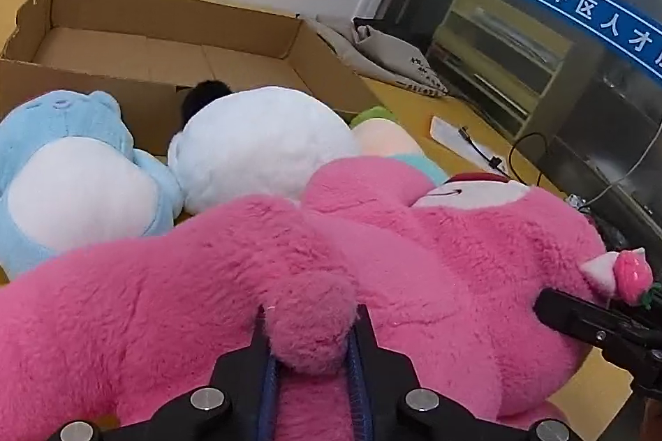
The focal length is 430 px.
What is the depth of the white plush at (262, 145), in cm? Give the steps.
Actual span ≈ 14.9 cm
Edges: (168, 158), (351, 133)
Apparent span = √((351 − 168)² + (158 − 133)²) = 185 px
Depth = focal length × actual span ÷ apparent span = 430 × 14.9 ÷ 185 = 34.6 cm
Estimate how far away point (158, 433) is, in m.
0.07
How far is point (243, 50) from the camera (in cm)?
72.5
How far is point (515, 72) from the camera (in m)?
0.98
